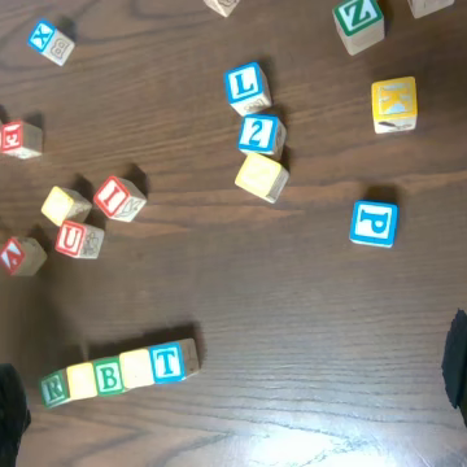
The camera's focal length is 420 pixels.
The blue-framed cube located at <374, 226> is at a depth of 0.30 meters.
The blue-framed cube located at <374, 226> is roughly 0.03 meters across.
The yellow cube located at <393, 101> is approximately 0.03 meters in width.
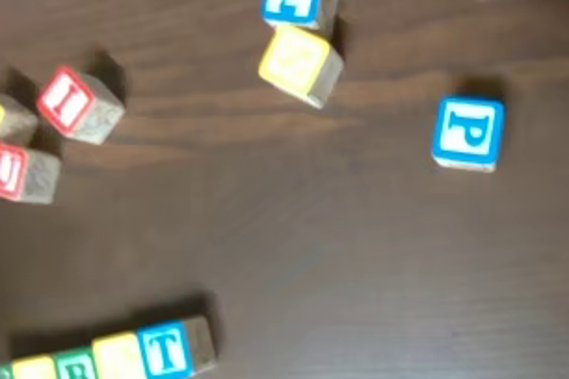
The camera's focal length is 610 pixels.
The yellow cube located at <302, 65> is at a depth of 0.31 meters.
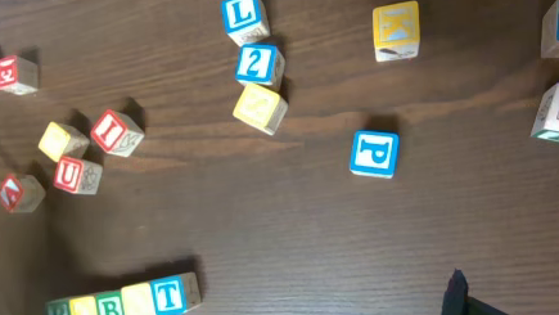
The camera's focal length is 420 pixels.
The yellow cube located at <260, 109> is at a depth of 0.33 meters.
